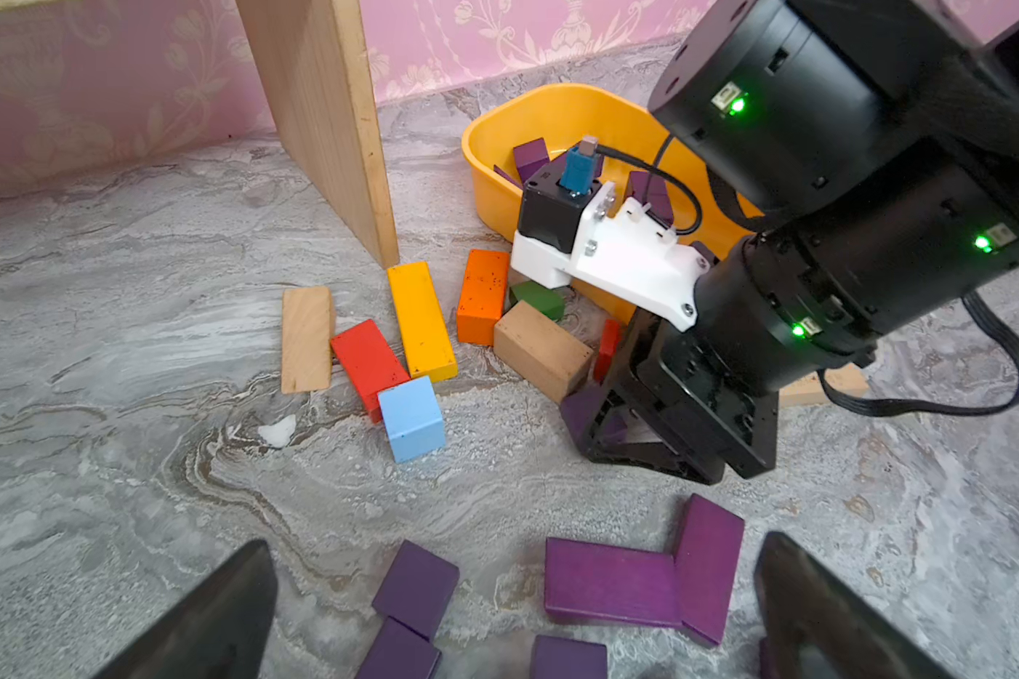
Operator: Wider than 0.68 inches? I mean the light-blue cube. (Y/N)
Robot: Y.
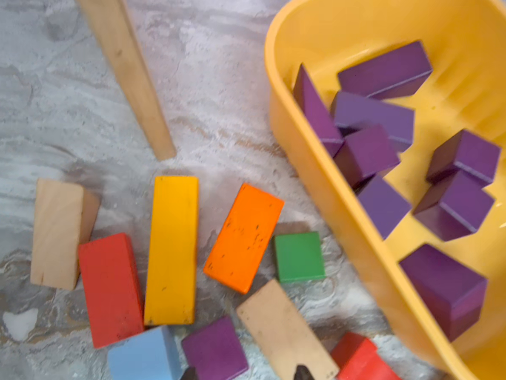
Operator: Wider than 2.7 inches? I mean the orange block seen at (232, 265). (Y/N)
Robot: N.
